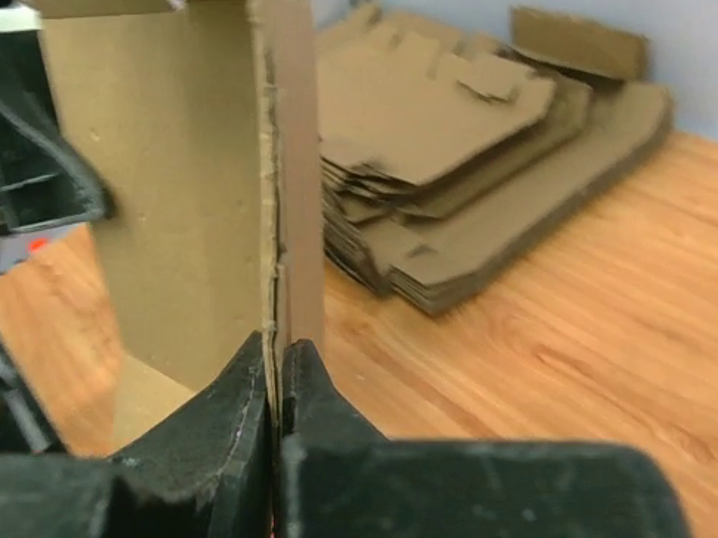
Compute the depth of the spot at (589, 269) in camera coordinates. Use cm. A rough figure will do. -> The camera is 61cm from the spot at (589, 269).
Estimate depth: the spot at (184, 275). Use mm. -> Approximately 266mm.
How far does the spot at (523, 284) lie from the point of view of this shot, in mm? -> Roughly 614mm from the viewpoint.
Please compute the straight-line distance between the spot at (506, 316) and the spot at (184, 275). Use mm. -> They're about 388mm apart.
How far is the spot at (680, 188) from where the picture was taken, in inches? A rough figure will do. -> Estimated at 26in.
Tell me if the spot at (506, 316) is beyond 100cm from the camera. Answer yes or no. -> No.
